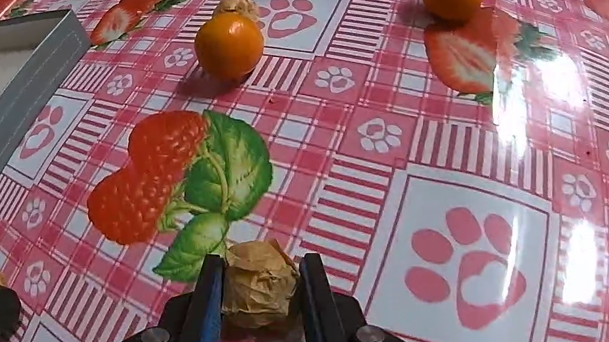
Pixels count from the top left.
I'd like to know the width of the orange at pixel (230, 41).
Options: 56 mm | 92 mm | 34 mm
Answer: 34 mm
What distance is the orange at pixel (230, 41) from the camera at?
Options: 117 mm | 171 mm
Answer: 171 mm
